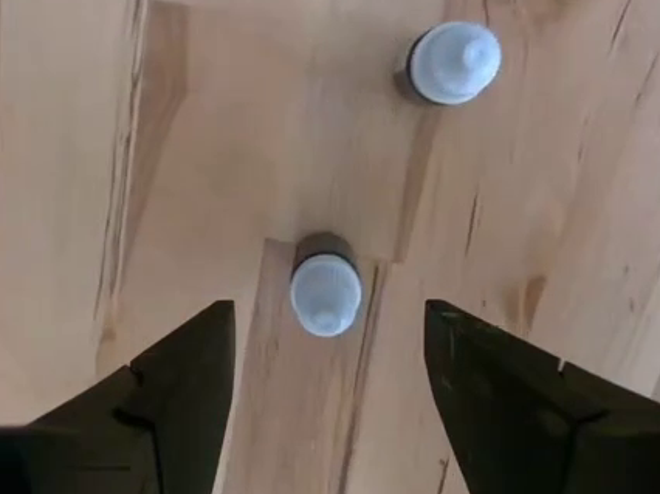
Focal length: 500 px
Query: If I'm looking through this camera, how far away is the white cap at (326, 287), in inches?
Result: 5.0
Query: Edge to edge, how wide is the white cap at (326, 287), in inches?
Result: 0.7
